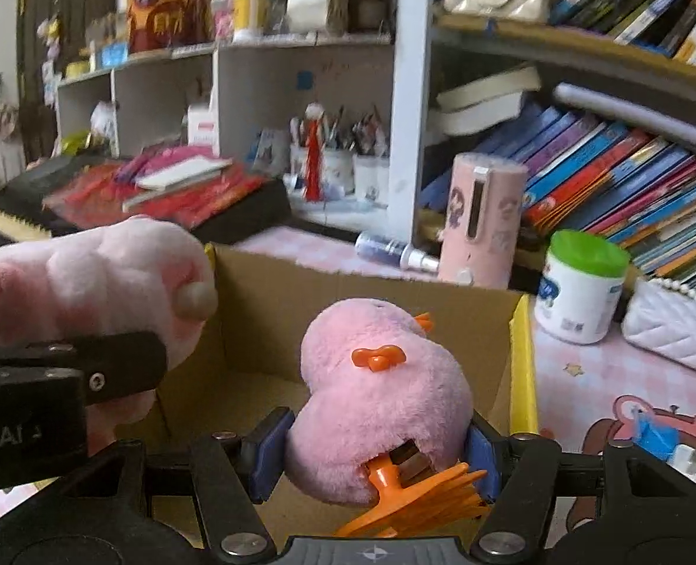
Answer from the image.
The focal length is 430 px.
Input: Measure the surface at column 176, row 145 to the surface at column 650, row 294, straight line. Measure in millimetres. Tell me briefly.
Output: Around 1054 millimeters.
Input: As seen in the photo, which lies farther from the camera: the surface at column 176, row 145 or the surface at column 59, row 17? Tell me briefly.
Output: The surface at column 59, row 17 is further away.
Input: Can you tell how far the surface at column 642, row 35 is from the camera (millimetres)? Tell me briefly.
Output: 399 millimeters from the camera.
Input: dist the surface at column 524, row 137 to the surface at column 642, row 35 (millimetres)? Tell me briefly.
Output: Estimated: 229 millimeters.
